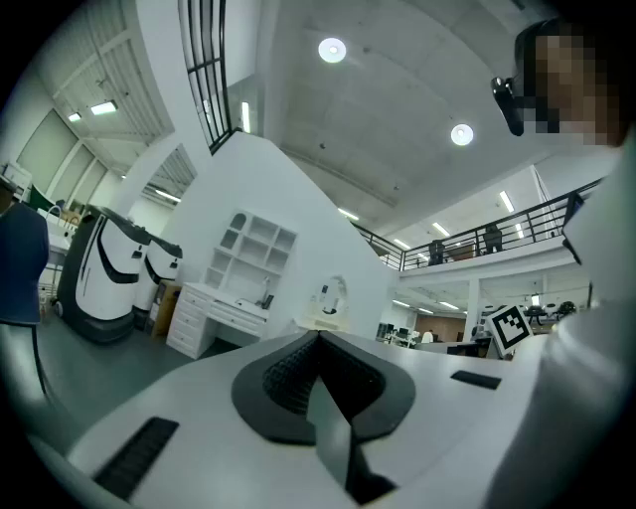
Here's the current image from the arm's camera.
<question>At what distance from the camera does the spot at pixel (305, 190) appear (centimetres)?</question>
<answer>I'd estimate 250.0 centimetres.</answer>
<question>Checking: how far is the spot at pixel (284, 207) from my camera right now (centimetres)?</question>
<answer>Depth: 231.6 centimetres.</answer>
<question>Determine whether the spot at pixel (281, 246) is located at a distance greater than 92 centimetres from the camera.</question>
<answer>yes</answer>
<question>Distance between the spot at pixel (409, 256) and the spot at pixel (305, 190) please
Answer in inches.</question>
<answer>Roughly 170.3 inches.</answer>
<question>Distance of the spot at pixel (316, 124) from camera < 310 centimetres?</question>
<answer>no</answer>
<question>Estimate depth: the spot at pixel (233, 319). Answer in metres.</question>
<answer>Estimated at 1.178 metres.</answer>
